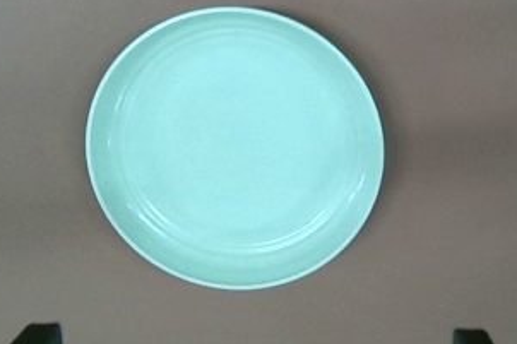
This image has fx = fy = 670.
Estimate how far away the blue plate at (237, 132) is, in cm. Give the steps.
Actual size ≈ 19.8 cm
Edge pixels: (86, 148), (382, 148)
Apparent size = 382 − 86 = 296 px
Distance from the camera = focal length × actual size ÷ apparent size = 670 × 19.8 ÷ 296 = 44.8 cm
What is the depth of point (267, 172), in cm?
46.5
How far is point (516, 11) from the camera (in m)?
0.437
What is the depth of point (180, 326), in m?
0.506
